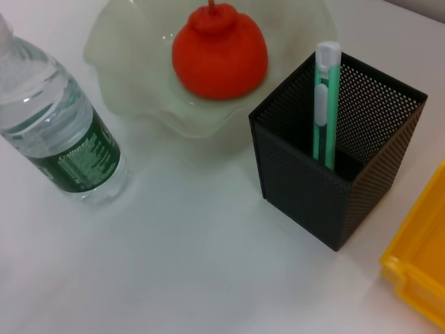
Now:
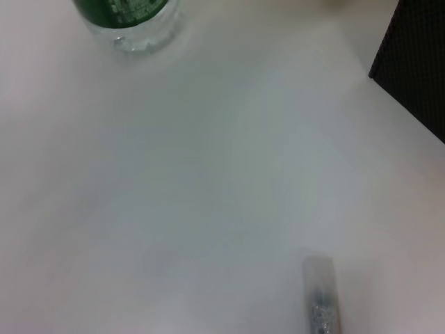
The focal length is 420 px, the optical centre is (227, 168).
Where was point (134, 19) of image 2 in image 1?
[92, 185]
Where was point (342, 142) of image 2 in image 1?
[249, 249]
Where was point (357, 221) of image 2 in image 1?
[264, 307]
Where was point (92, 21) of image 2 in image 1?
[65, 190]
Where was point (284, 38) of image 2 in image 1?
[203, 178]
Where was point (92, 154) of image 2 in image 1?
[70, 285]
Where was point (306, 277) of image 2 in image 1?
out of view
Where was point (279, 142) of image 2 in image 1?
[205, 255]
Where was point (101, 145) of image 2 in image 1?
[76, 277]
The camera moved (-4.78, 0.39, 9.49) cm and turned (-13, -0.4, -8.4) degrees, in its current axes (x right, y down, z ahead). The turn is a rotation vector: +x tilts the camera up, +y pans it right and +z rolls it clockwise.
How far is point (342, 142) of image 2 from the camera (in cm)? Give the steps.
Same point in image 1: (249, 249)
Lens distortion: small
Corrected for the turn = (249, 249) rotated by (13, 0.4, 8.4) degrees = (247, 156)
Shift in x = 247 - 342 = -95 px
Pixels from centre = 247 - 227 = 20 px
Depth = (focal length × move right - pixels from centre × move ahead) / shift = (420 × (-4.78) - 20 × 9.49) / (-95) = (-2007.6 - 189.8) / (-95) = -2197.4 / (-95) = 23.1 cm
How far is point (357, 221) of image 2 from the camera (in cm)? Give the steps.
Same point in image 1: (264, 307)
Lens distortion: small
Corrected for the turn = (264, 307) rotated by (13, 0.4, 8.4) degrees = (252, 211)
Shift in x = 252 - 357 = -105 px
Pixels from centre = 252 - 227 = 25 px
Depth = (focal length × move right - pixels from centre × move ahead) / shift = (420 × (-4.78) - 25 × 9.49) / (-105) = (-2007.6 - 237.25) / (-105) = -2244.85 / (-105) = 21.4 cm
